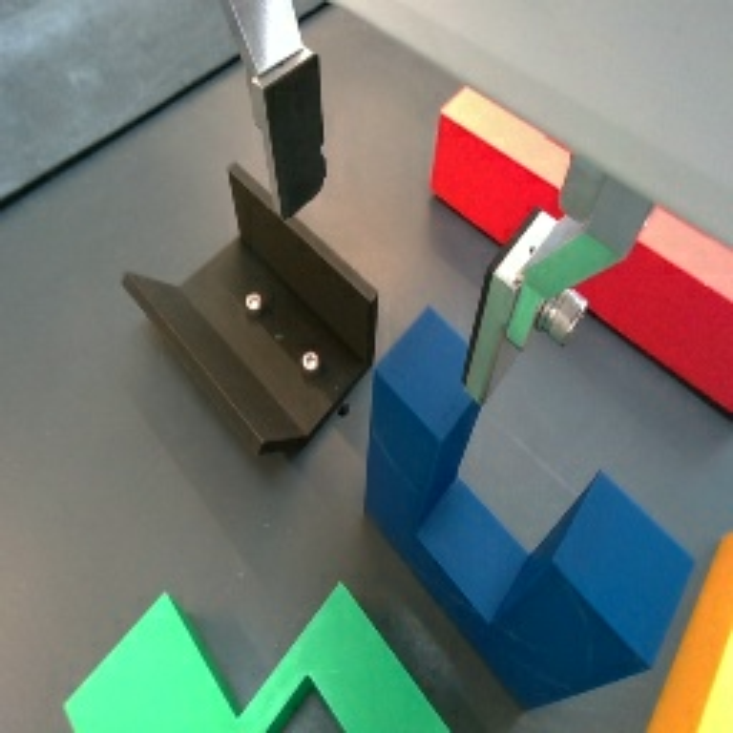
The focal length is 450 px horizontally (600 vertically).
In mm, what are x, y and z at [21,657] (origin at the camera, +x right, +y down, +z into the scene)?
(-153, 99, 201)

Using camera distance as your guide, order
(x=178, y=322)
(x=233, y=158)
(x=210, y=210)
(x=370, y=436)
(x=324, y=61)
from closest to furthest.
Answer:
(x=370, y=436) < (x=178, y=322) < (x=210, y=210) < (x=233, y=158) < (x=324, y=61)

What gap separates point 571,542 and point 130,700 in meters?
0.164

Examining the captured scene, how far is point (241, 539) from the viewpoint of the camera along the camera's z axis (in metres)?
0.226

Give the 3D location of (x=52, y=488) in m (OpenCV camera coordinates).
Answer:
(-0.162, 0.049, 0.235)

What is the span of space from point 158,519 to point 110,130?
26.2 cm

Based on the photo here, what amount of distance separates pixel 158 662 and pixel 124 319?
0.172m

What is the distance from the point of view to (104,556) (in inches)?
8.68

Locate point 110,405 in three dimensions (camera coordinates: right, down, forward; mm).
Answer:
(-144, 17, 258)

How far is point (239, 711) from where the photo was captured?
0.600 ft

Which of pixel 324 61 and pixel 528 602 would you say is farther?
pixel 324 61

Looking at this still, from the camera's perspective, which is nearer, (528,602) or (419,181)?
(528,602)

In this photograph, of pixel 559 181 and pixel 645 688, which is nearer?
pixel 645 688

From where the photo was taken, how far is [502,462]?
0.247 meters

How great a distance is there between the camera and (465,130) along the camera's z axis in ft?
0.959

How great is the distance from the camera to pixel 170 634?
0.588ft

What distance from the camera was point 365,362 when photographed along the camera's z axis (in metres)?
0.265

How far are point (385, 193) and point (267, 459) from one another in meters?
0.182

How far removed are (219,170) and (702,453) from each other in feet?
1.166

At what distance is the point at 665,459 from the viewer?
250 mm

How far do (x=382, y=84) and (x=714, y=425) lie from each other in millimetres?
322

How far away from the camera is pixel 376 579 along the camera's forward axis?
0.718ft

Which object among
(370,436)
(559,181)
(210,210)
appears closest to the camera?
(370,436)
